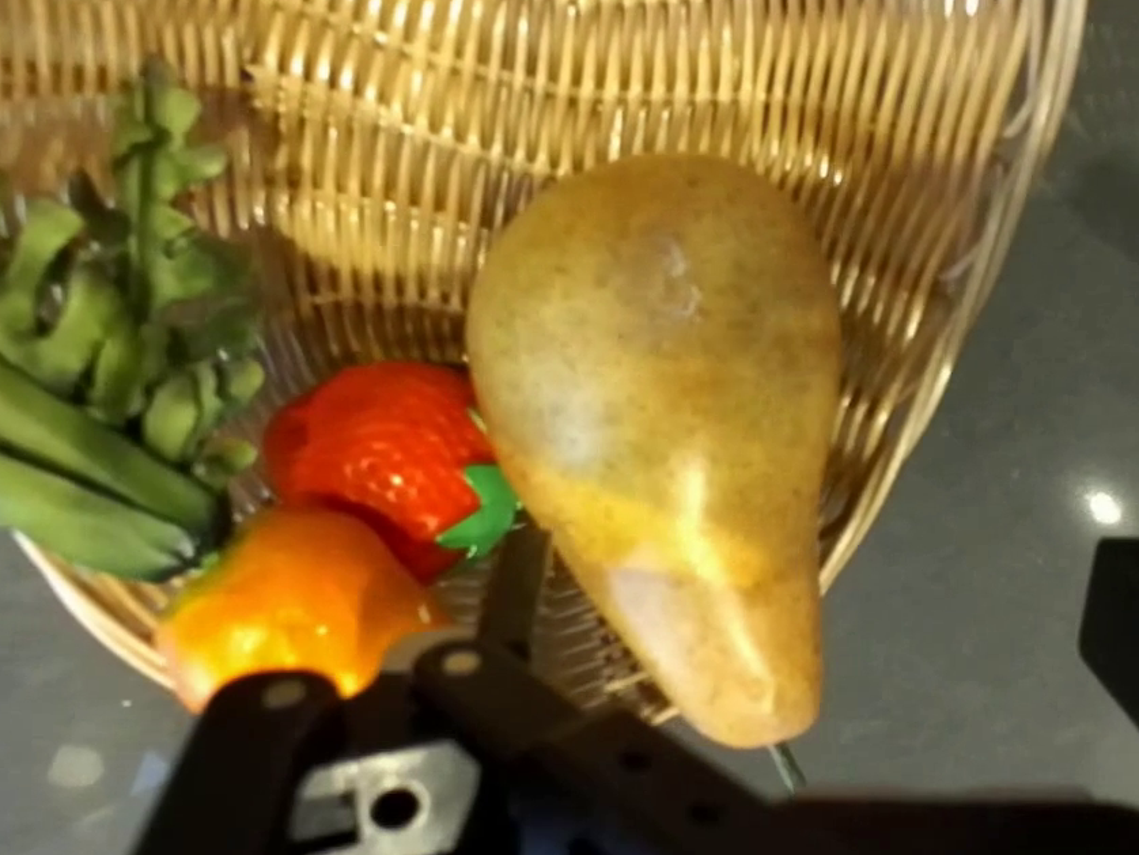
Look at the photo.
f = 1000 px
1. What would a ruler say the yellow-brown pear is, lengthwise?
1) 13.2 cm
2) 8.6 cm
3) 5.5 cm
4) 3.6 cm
2
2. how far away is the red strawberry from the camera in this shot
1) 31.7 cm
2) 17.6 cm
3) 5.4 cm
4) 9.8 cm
2
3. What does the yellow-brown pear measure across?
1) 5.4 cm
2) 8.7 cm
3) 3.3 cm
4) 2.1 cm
1
